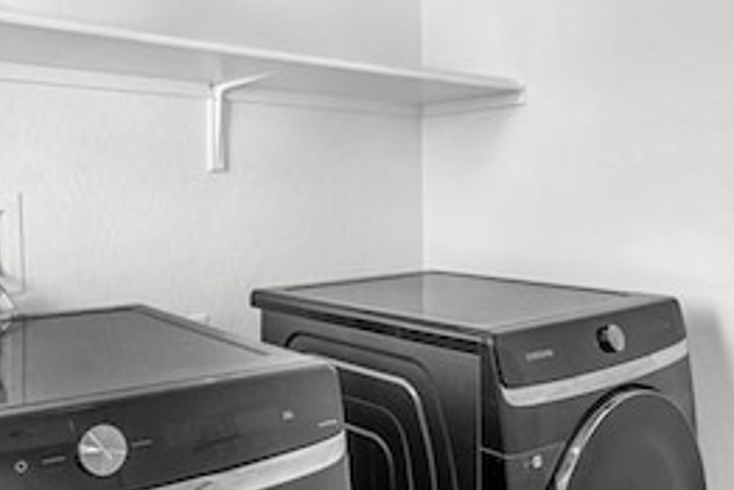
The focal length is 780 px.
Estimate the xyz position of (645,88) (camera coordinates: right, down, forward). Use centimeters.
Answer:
(61, -36, 184)

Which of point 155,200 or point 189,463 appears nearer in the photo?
point 189,463

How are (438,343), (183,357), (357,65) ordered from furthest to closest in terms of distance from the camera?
(357,65) → (438,343) → (183,357)

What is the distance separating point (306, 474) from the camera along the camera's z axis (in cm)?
96

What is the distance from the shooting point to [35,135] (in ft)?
4.83

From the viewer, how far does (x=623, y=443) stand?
1434 millimetres

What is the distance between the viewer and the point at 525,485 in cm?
126

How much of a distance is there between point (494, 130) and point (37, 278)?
123cm

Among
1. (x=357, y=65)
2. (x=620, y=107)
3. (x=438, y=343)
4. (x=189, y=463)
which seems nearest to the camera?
(x=189, y=463)

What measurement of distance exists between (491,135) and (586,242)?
1.26ft

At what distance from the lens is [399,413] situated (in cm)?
140

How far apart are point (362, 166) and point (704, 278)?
85cm

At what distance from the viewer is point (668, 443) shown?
154 cm

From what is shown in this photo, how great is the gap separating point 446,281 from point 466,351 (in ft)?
2.20

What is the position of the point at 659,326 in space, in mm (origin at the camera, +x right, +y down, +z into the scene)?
(530, 147, 1549)

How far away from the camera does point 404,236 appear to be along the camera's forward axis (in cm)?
225

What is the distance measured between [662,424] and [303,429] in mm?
819

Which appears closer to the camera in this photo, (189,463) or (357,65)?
(189,463)

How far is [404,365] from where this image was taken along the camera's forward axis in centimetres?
138

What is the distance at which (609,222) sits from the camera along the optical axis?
6.28ft

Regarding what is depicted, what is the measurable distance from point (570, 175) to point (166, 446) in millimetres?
1398

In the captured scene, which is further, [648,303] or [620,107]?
[620,107]

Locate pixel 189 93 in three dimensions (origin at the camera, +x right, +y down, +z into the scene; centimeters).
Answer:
(-41, -35, 171)
